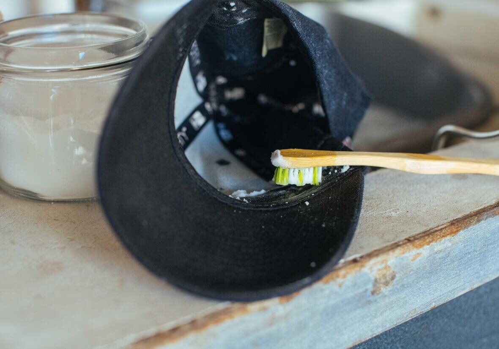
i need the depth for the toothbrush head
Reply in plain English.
The toothbrush head sits about 41.9 cm away.
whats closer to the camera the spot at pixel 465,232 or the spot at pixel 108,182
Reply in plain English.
The nearer one is the spot at pixel 108,182.
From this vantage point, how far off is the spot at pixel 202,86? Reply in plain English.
Approximately 50.3 cm.
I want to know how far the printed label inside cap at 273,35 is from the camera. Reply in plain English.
The printed label inside cap at 273,35 sits about 46.1 cm away.
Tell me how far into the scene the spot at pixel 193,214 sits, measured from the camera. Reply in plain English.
Maybe 38.1 cm.
